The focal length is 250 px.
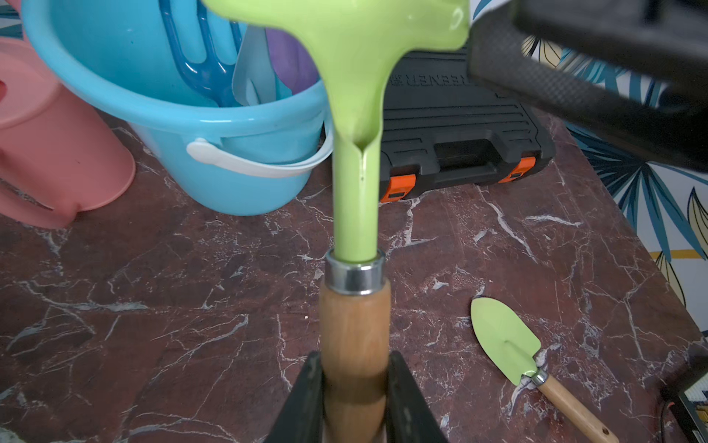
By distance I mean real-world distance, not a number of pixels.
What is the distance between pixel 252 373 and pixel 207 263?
0.122 metres

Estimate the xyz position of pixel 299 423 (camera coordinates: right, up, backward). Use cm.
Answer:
(-1.3, -4.7, -6.1)

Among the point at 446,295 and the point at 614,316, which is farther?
the point at 614,316

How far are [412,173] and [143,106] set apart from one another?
266mm

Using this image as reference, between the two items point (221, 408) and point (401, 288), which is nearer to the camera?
point (221, 408)

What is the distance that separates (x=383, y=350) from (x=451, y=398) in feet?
0.917

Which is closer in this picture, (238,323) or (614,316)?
(238,323)

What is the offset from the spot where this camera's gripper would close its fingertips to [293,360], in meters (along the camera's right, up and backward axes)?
(-0.064, -0.089, -0.168)

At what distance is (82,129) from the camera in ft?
0.745

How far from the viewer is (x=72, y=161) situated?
0.229 meters

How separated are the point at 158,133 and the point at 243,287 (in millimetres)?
171

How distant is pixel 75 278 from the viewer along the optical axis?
0.248m

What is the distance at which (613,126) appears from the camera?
2.80 inches

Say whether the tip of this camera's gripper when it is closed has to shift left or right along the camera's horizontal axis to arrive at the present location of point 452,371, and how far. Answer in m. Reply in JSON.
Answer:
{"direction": "right", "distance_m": 0.119}

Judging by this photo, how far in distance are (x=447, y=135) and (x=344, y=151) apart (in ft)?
1.087

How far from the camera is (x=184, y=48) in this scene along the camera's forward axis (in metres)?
0.254

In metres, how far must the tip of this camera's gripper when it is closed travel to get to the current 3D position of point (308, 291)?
0.209

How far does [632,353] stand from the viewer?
14.37 inches

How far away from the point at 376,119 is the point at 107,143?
330mm

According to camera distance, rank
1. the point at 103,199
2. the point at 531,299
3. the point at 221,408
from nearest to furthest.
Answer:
the point at 221,408 → the point at 103,199 → the point at 531,299

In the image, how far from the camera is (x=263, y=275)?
29.1cm

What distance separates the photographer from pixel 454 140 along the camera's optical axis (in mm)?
357

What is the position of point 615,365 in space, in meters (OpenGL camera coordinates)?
(0.372, -0.192, -0.350)

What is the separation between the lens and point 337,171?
0.218 ft

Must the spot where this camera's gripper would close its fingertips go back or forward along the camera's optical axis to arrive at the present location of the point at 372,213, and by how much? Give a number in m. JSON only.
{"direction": "back", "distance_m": 0.026}

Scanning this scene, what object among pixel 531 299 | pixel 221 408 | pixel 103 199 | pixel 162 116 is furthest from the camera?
pixel 531 299

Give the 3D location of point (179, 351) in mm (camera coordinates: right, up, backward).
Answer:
(-171, -121, -244)
